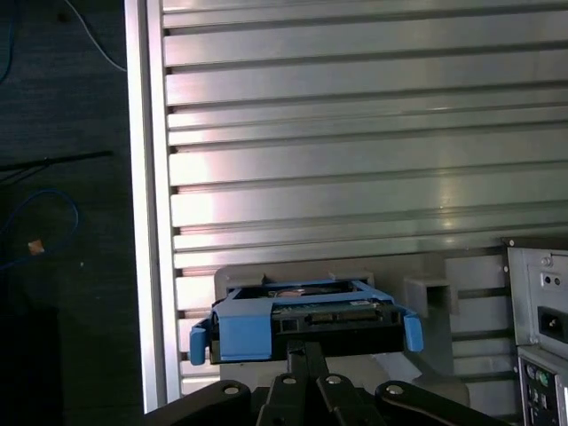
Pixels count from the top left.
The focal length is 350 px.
From the camera's viewpoint, is point (464, 395) closer in than point (187, 311)? Return a boolean.

True

Need to know how much deeper point (127, 145) is than point (369, 198). Measure in centimetres. Reply in plain English.

In this image, point (127, 145) is behind point (369, 198) by roughly 83 centimetres.

How far does the camera sit from point (348, 275)? Measure in centimetres. Reply in plain English.

From the viewpoint of this photo, point (348, 275) is 30 centimetres away.

